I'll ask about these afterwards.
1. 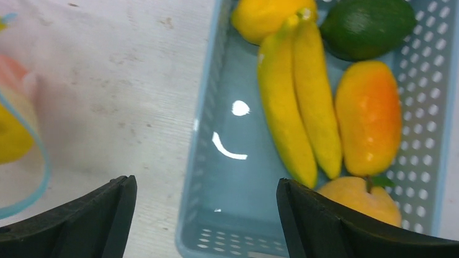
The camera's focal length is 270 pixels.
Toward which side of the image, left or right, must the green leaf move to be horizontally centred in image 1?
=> left
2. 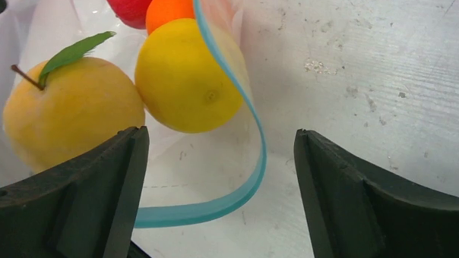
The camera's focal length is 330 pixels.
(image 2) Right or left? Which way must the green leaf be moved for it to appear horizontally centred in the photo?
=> right
